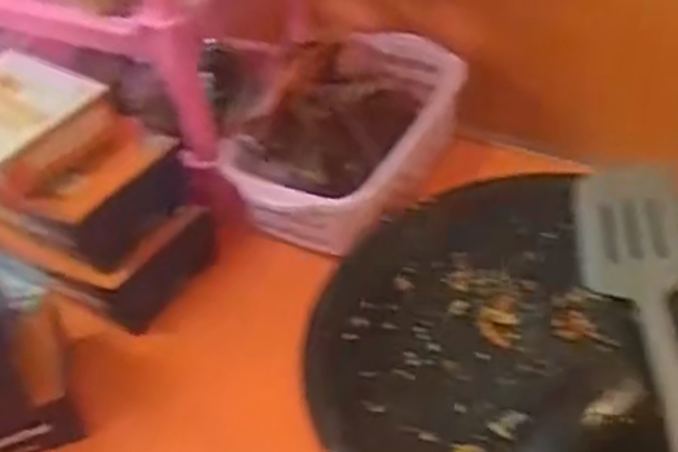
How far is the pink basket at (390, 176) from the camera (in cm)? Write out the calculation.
Edge pixels: (252, 224), (458, 56)
True span ≈ 23.4 cm
Span in the image = sqrt((458 - 252)^2 + (224 - 56)^2) = 266 px
Focal length ≈ 920 px
Depth = focal length * true span / span in the image = 920 * 23.4 / 266 = 80.9 cm
